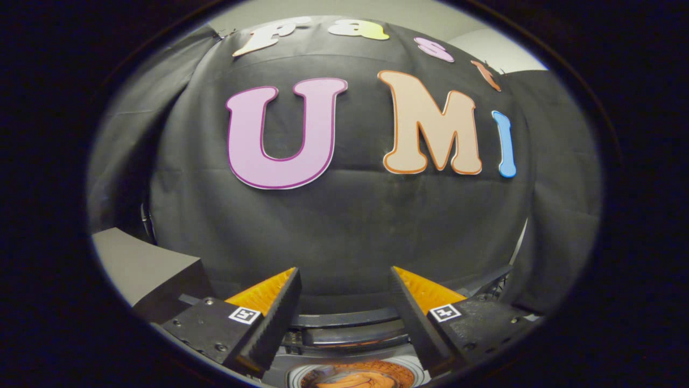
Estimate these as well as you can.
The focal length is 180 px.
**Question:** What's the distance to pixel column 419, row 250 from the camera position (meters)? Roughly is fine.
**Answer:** Around 0.41 m.

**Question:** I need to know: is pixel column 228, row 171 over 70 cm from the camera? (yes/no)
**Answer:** No.

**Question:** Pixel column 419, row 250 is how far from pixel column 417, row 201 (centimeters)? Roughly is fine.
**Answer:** That's roughly 14 cm.

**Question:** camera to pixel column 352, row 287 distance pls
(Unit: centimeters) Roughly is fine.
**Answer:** 40 cm or so.

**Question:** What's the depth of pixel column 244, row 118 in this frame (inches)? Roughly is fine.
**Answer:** It's roughly 13 in from the lens.

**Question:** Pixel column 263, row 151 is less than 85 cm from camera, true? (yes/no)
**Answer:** Yes.

